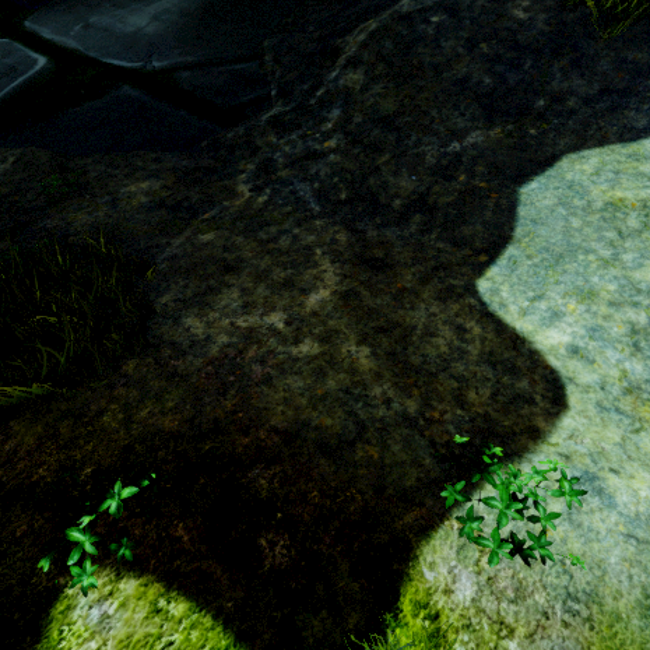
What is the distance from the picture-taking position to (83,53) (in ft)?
20.4

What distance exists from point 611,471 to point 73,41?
26.4 feet

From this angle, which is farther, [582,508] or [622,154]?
[622,154]

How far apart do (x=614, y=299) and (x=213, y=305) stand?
2582mm

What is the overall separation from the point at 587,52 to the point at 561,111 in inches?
25.5

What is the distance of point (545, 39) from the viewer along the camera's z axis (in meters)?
4.18

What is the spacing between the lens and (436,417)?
2.37 meters

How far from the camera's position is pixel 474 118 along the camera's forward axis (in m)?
4.04

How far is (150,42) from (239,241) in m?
4.42

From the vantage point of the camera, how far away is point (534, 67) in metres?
4.13

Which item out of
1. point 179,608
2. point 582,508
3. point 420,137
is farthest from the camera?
point 420,137

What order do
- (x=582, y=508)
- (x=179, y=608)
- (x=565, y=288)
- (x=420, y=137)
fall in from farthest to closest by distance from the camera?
(x=420, y=137) > (x=565, y=288) > (x=582, y=508) > (x=179, y=608)

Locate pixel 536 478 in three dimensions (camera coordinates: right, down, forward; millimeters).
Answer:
(950, 698, 2004)

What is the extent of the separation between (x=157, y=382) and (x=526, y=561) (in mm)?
2079

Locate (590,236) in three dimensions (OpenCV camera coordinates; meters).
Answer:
(1.83, -0.60, 3.15)

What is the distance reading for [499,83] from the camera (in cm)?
415

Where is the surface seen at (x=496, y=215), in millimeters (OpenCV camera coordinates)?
(1295, -816, 3434)

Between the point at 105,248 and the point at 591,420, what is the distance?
132 inches

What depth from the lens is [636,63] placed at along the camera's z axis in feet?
13.0

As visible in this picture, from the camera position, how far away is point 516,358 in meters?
2.59

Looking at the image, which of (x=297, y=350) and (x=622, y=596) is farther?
(x=297, y=350)

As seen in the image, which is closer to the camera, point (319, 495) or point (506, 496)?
point (506, 496)

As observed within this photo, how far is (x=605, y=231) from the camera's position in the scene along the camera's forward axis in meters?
3.16
